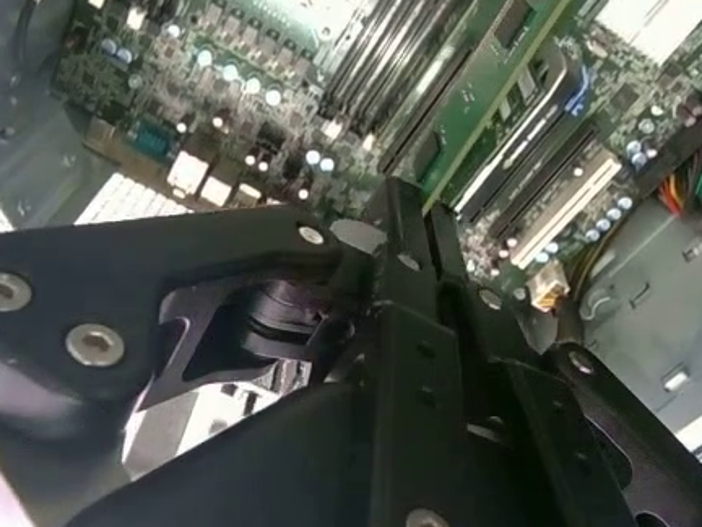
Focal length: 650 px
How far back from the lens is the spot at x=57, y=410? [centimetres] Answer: 6.7 cm
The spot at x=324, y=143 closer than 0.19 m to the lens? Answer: no
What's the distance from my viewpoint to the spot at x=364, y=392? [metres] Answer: 0.084 m
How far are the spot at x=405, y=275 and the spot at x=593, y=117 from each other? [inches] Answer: 10.9 in
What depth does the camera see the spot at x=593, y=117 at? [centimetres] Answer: 35.0 cm
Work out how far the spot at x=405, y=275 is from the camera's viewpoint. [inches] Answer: 4.6 in
